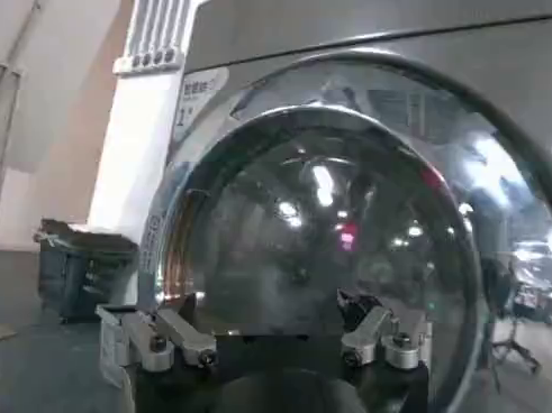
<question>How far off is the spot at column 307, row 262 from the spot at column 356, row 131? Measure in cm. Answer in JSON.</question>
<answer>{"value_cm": 18.0}</answer>
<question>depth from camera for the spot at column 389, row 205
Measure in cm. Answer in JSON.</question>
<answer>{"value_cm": 43.9}</answer>
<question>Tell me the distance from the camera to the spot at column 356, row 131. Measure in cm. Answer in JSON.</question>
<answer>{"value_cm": 44.5}</answer>
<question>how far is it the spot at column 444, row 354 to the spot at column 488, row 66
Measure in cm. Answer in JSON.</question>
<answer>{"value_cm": 29.2}</answer>
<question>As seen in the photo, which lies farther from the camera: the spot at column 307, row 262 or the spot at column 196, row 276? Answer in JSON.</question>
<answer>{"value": "spot at column 196, row 276"}</answer>
